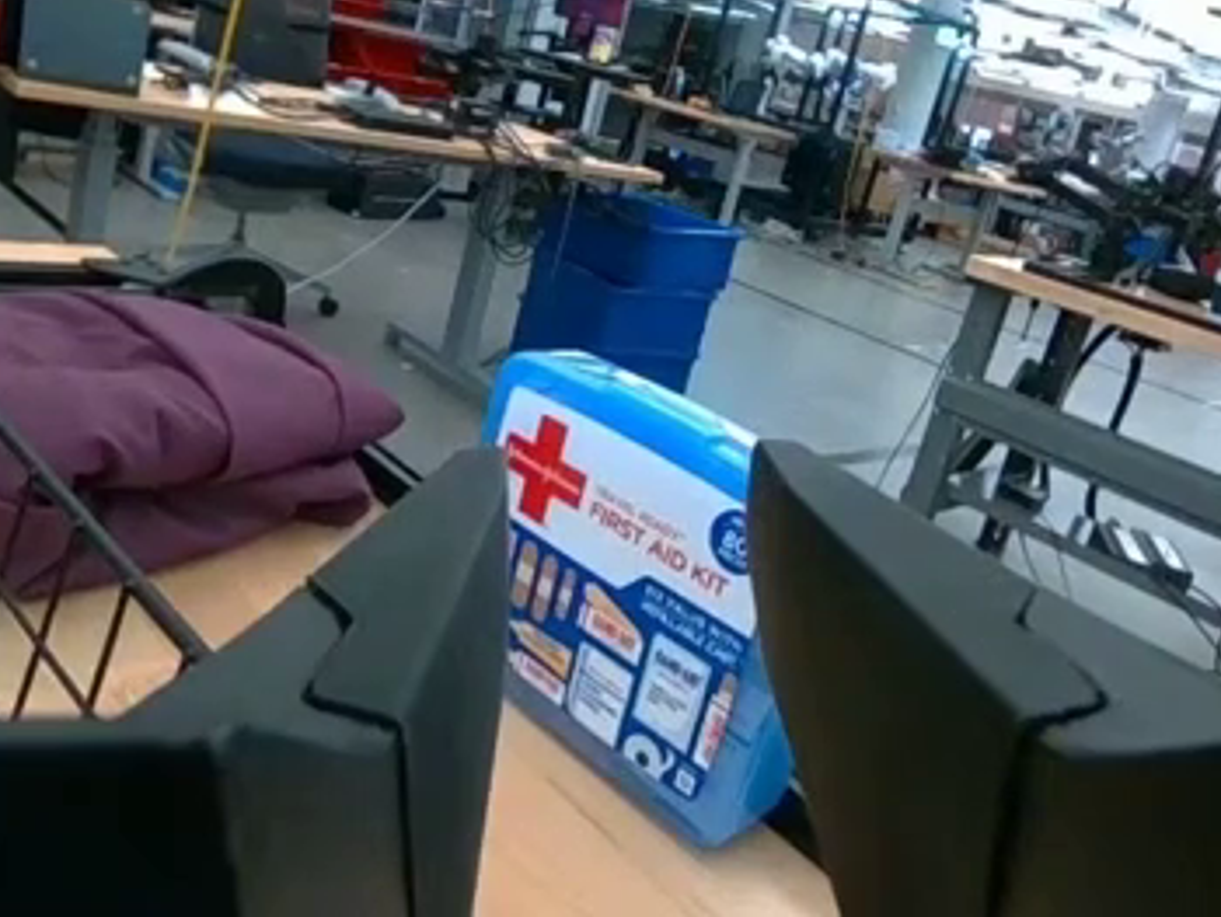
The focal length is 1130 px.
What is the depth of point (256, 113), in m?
2.409
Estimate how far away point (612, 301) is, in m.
3.270
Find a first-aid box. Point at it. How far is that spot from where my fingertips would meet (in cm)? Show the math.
Where the fingertips would meet: pixel (624, 490), depth ≈ 10.9 cm
First-aid box: pixel (636, 671), depth ≈ 40.6 cm
Forward = object depth - fingertip depth = 40.6 - 10.9 = 29.7 cm
Right of the fingertips ≈ 3.3 cm
Down from the fingertips ≈ 11.6 cm
Distance = √(forward² + right² + down²) = √(29.7² + 3.3² + 11.6²) = 32.1 cm
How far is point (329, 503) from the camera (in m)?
0.547
